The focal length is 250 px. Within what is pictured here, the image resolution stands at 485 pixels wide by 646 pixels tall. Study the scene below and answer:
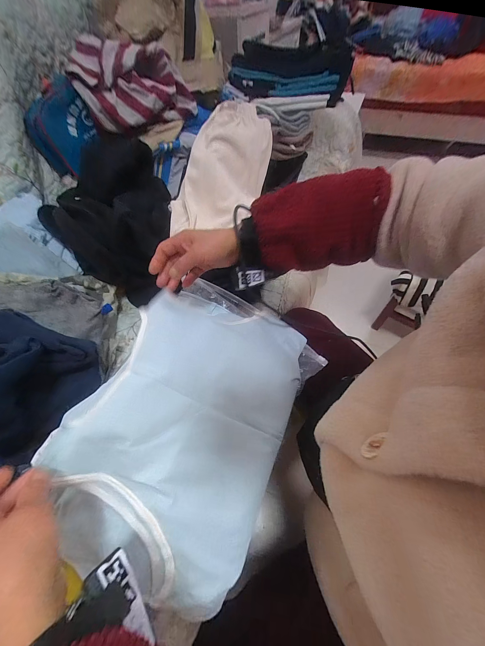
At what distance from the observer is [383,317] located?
967 mm

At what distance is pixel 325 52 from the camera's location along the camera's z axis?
946mm

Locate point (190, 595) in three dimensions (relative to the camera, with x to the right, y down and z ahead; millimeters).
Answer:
(-54, 283, 256)

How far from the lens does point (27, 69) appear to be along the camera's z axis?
0.565 meters

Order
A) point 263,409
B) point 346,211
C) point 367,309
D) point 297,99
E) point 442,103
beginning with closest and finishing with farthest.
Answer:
1. point 346,211
2. point 263,409
3. point 297,99
4. point 367,309
5. point 442,103

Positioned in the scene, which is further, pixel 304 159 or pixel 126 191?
pixel 304 159

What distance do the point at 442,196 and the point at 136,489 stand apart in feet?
1.372

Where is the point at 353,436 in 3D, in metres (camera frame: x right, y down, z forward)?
(0.091, 0.093, 0.201)

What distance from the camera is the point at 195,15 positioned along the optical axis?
708mm

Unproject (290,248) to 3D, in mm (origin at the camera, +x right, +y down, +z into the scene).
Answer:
(60, -93, 310)

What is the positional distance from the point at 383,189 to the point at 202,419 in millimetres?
340

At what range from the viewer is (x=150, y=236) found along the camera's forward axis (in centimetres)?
54.4

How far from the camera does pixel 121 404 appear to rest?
0.277 meters

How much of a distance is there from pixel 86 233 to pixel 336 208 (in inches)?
18.29

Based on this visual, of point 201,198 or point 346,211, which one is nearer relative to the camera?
point 346,211

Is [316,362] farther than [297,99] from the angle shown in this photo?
No

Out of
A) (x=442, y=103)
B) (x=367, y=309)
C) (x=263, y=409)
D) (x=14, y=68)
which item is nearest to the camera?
(x=263, y=409)

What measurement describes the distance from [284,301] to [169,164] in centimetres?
54.3

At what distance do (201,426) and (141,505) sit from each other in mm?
95

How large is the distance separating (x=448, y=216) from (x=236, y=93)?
1.054 m

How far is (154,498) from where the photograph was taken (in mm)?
261

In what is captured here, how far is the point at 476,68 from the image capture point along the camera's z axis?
1381mm

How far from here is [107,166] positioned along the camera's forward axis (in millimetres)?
557
